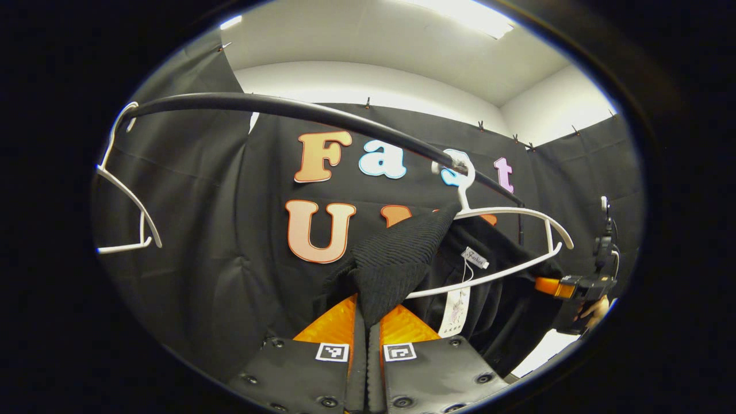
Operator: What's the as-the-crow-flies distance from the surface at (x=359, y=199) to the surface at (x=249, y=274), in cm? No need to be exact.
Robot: Approximately 74cm.
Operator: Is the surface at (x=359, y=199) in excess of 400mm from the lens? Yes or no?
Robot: Yes
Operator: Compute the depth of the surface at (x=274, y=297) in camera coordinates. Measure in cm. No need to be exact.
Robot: It's roughly 81cm from the lens.
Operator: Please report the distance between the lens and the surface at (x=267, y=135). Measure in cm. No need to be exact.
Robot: The surface at (x=267, y=135) sits about 96cm away.
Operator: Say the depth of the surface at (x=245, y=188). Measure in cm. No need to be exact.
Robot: 85cm.
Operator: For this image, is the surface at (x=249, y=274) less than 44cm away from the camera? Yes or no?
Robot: No
